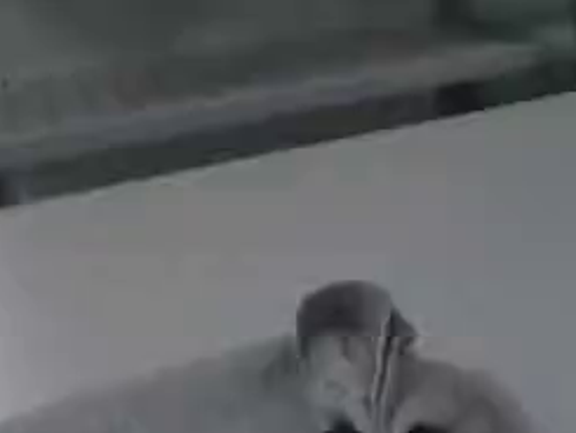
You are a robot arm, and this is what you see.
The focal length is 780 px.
**Give the depth of point <3, 380> relative to the camera.**
35.6 centimeters

**How much distance separates the camera from point <271, 165>?**
61.5 centimeters

**What is the true 3D distance from point <118, 100> to point <497, 283>?**
95.2 centimeters

**Depth to point <128, 137>, please.**
112.5 centimeters

